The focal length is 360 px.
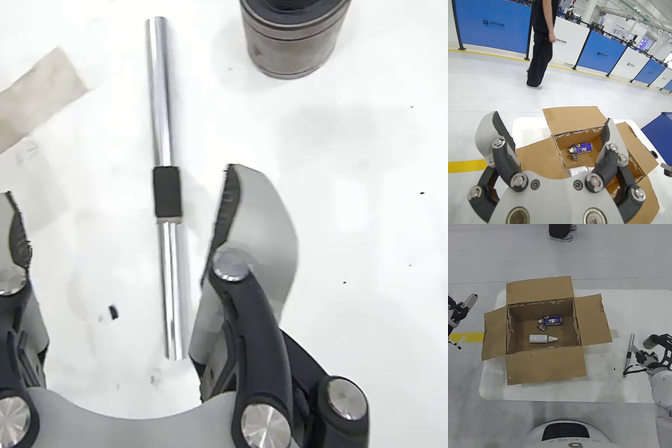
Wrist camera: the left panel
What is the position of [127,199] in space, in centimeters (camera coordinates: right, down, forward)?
(-7.1, -1.5, 24.5)

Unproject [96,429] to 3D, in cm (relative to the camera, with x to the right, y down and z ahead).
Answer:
(-2.3, 3.7, 6.4)

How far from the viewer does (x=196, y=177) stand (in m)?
0.236

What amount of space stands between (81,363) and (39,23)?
268 mm

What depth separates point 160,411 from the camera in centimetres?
24.9

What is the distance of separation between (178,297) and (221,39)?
0.171 m

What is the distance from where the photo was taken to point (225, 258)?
0.280 ft

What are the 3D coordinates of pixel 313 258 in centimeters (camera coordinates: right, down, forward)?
(5.0, 2.1, 22.9)

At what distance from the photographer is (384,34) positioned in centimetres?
21.5

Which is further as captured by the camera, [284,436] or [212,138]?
[212,138]

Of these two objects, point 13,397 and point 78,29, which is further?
point 78,29

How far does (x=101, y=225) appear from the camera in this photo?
0.817 feet

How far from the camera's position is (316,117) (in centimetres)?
22.3

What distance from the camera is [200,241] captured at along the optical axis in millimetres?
238

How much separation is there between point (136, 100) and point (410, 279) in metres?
0.203

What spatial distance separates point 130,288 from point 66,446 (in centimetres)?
19.2

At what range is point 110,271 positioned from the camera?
0.250 meters

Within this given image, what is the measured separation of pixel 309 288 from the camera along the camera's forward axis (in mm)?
230

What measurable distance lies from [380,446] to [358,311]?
7.7 cm

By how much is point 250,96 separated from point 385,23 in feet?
0.290

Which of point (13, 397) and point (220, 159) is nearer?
point (13, 397)
